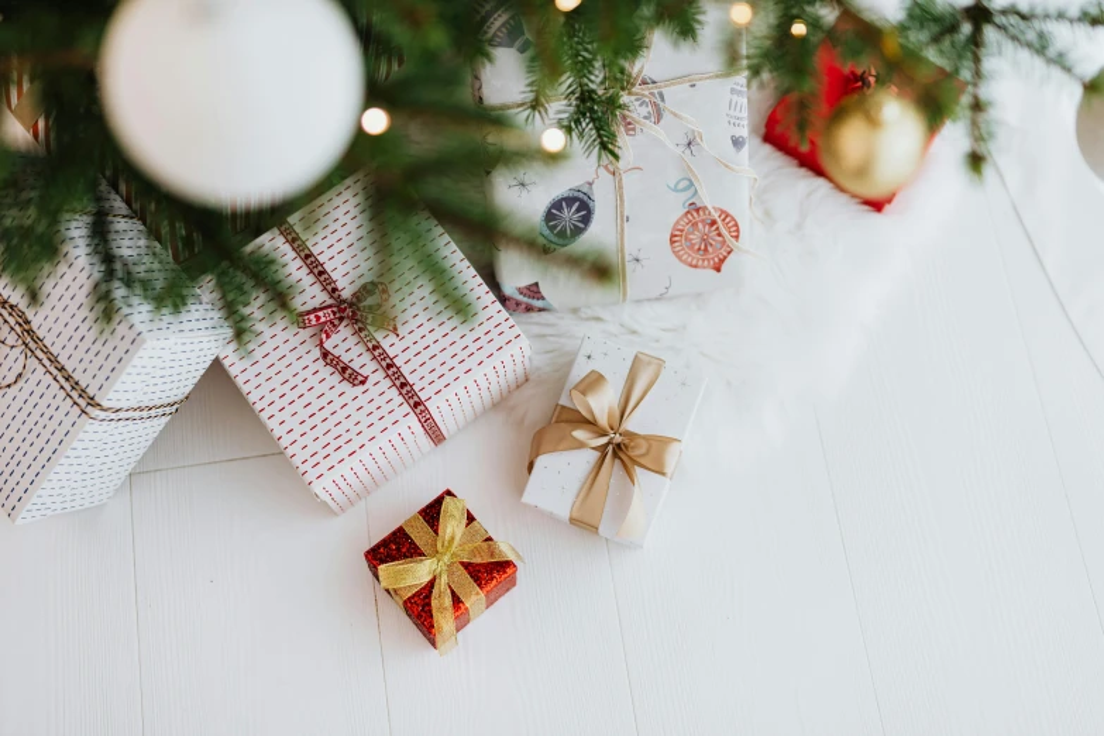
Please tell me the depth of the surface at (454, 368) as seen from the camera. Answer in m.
about 0.990 m

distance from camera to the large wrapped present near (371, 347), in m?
about 0.986 m

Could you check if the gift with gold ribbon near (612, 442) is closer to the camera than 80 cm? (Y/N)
N

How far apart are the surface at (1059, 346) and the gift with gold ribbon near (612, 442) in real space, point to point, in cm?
about 38.7 cm

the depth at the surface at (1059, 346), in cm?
about 112.6 cm

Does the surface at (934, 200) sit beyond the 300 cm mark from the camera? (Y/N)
N

